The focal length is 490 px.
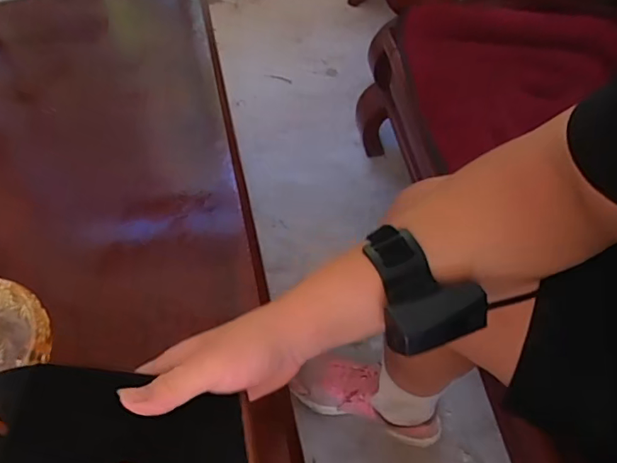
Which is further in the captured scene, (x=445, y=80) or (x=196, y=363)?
(x=445, y=80)

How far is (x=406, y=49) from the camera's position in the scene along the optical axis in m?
0.90

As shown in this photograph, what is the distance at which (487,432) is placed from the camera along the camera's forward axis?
87.4 centimetres

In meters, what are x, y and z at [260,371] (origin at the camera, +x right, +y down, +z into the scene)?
(-0.033, 0.094, 0.323)

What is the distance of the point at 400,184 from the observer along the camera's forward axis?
1.25 meters

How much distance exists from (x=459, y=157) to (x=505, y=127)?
7.6 centimetres

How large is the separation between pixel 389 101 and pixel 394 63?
18.6 cm

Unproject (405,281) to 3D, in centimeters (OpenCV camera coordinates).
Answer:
(6.8, 3.6, 36.5)

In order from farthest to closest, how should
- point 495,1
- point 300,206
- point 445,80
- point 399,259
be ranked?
point 300,206, point 495,1, point 445,80, point 399,259

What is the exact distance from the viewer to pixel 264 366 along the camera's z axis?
0.33m

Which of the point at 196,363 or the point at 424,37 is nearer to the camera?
the point at 196,363

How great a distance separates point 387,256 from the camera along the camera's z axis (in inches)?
14.42

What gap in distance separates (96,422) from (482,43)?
0.88 m

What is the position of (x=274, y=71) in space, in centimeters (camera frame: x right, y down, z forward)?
(-10.5, -46.4, 143.8)

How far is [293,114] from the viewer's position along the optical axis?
1399 mm

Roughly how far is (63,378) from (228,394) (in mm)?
107

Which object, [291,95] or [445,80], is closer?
[445,80]

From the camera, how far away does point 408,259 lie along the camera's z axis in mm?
363

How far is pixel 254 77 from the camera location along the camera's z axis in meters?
1.43

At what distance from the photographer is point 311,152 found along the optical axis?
1285mm

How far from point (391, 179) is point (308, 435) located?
652 mm

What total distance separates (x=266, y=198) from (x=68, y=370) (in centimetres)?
89.4

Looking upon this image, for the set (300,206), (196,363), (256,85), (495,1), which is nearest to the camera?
(196,363)
